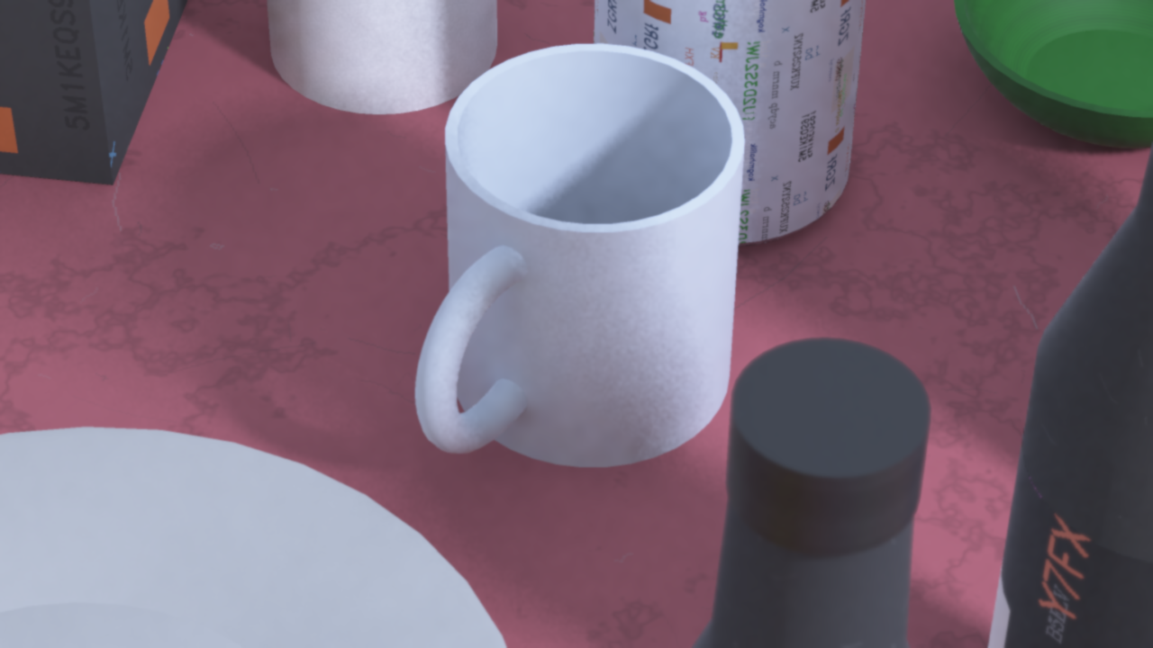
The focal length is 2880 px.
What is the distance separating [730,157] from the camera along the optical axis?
0.712 meters

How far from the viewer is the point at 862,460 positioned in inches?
16.69

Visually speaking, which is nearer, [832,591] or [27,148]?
[832,591]

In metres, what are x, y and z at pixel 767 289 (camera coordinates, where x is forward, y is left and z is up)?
(0.796, -0.053, 0.010)

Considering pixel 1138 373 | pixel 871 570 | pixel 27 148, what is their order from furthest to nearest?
1. pixel 27 148
2. pixel 1138 373
3. pixel 871 570

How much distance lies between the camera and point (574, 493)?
29.06 inches

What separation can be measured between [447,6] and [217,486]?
183 millimetres

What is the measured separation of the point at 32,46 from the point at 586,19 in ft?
0.589

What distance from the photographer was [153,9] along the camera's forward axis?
2.788 ft

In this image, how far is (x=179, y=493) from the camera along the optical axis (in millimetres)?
718

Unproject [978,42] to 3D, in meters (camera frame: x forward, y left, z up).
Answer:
(0.828, -0.115, 0.081)

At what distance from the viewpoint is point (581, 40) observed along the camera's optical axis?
2.883 ft

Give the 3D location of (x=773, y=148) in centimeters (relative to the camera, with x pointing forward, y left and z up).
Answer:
(78.2, -5.3, 4.8)

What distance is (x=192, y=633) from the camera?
697 millimetres

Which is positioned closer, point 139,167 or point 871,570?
point 871,570

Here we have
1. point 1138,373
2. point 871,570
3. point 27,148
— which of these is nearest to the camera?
point 871,570

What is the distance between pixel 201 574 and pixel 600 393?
10.9 cm

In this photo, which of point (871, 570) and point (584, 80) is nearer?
point (871, 570)

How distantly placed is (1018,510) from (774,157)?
21.1 centimetres

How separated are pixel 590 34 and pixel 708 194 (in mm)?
191

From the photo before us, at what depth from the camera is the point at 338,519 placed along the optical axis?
709 mm

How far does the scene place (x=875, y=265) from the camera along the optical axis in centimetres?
80.4

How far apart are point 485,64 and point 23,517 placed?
224mm
